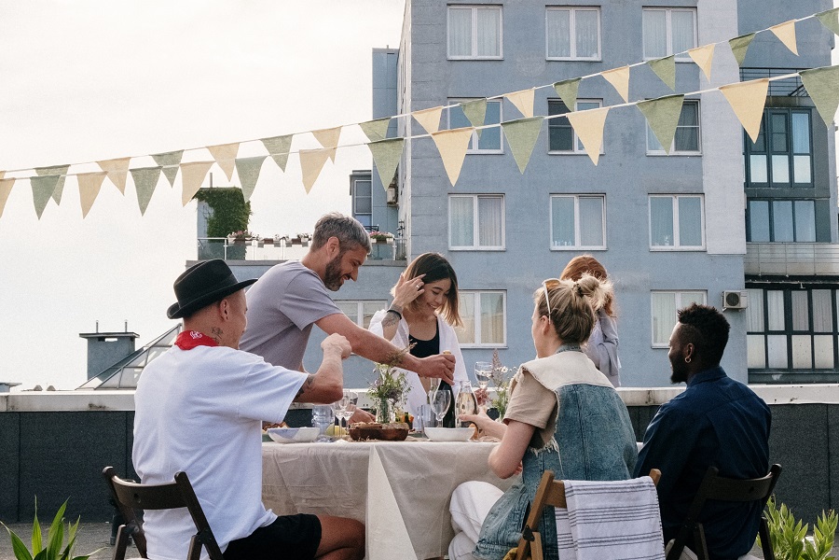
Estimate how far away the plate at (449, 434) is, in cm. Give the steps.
Edge pixels: (424, 434), (473, 434)
Actual span ≈ 20.2 cm
Span in the image = 473 − 424 = 49 px
Focal length ≈ 990 px
Distance = focal length × actual span / span in the image = 990 × 20.2 / 49 = 408.1 cm
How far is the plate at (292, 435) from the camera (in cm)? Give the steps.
Edge pixels: (268, 434), (318, 434)
Actual span ≈ 20.8 cm
Span in the image = 318 − 268 = 50 px
Distance = focal length × actual span / span in the image = 990 × 20.8 / 50 = 411.8 cm
